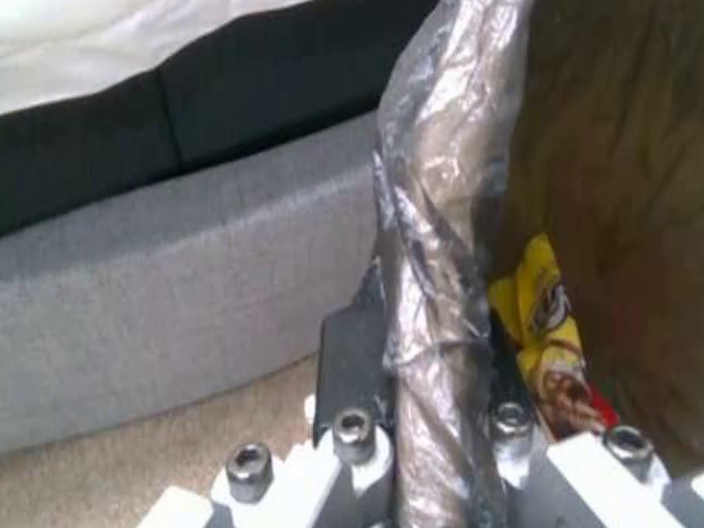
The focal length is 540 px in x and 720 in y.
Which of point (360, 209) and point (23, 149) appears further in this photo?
point (360, 209)

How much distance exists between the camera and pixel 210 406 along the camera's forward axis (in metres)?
0.548

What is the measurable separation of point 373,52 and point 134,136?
18.9 cm

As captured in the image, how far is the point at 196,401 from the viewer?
54.6cm

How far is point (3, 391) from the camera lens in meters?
0.450

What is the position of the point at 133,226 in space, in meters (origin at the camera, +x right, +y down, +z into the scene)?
(-0.169, -0.022, 0.416)

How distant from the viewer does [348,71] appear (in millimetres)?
434

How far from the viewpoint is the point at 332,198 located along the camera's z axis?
0.453 meters

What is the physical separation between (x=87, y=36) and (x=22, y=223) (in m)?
0.163

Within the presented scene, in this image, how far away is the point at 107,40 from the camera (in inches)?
11.47

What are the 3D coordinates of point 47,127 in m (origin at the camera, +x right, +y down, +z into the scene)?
(-0.201, -0.068, 0.356)

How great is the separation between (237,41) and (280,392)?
28.4 cm

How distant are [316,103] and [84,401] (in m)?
0.293

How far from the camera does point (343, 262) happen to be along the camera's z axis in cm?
50.0

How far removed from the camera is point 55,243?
0.400 m

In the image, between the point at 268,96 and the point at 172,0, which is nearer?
the point at 172,0

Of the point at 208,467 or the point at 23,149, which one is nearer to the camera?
the point at 23,149
